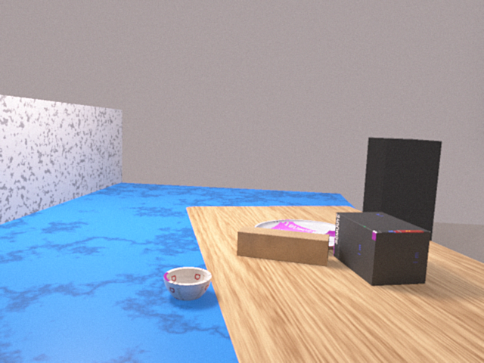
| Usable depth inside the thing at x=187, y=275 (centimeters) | 2 |
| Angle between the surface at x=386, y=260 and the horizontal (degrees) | 90 |
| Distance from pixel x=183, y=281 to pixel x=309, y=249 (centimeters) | 19 |
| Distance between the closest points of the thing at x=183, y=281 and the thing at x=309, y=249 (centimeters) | 12 |
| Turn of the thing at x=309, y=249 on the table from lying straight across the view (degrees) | 15 |
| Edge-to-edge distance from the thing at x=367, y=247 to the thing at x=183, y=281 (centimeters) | 20 |
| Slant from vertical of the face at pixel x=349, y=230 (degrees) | 0 |
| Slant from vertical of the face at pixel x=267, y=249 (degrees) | 0 |
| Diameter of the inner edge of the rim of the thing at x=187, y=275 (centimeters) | 5 |
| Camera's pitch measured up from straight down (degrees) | 82 |
